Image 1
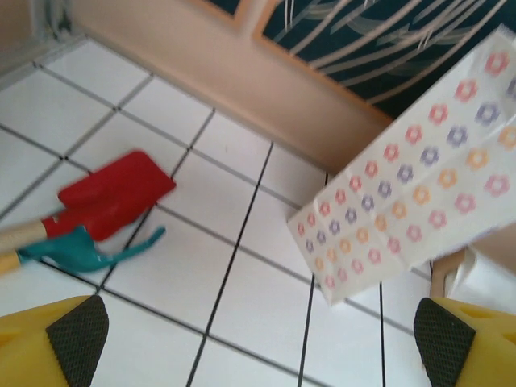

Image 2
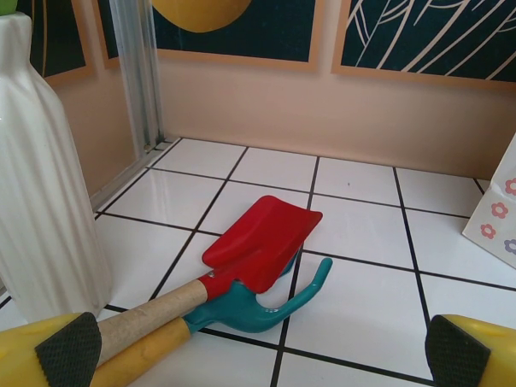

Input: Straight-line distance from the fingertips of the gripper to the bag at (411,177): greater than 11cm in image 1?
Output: yes
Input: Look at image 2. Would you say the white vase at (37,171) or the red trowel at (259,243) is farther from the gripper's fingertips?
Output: the red trowel
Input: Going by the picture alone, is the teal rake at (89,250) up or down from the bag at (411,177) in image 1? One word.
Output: down
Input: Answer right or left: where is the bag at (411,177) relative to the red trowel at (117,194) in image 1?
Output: right
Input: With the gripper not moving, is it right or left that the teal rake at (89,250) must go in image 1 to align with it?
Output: right
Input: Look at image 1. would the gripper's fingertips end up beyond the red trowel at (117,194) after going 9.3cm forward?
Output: no
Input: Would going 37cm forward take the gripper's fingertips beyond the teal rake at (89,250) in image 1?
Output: yes
